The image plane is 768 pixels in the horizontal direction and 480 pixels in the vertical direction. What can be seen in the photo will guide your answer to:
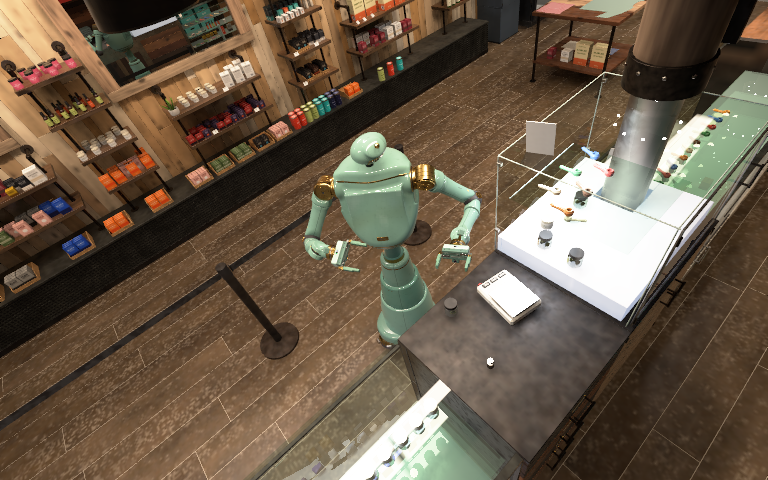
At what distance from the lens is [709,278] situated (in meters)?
2.73

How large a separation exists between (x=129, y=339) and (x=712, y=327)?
3644mm

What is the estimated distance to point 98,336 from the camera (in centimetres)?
345.2

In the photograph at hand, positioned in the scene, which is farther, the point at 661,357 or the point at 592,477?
the point at 661,357

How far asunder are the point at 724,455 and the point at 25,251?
222.16 inches

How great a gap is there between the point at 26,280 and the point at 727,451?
5288 millimetres

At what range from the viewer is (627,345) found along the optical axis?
1.74 metres

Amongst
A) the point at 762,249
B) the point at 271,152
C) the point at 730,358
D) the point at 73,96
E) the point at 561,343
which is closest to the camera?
the point at 561,343

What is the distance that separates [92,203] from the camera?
3.85 metres

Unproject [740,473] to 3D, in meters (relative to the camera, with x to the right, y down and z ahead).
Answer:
(1.858, 1.217, 1.978)

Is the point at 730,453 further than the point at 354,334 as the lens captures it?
No

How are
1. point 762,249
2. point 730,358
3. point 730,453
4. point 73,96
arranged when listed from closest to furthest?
1. point 730,453
2. point 730,358
3. point 762,249
4. point 73,96

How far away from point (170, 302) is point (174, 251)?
2.356 feet

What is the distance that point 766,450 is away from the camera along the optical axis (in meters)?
2.02

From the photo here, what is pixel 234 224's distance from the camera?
13.722 ft

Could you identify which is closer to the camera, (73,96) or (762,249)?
(762,249)

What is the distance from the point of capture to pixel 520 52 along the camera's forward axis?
18.629ft

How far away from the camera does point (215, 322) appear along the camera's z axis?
330.7 centimetres

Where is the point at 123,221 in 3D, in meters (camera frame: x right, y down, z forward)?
(-2.532, -0.180, 3.687)

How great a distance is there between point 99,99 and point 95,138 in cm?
46.4

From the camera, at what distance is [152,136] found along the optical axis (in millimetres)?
3914

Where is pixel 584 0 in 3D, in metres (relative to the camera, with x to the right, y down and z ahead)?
(2.322, -2.773, 4.394)

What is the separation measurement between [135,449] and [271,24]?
3.99m
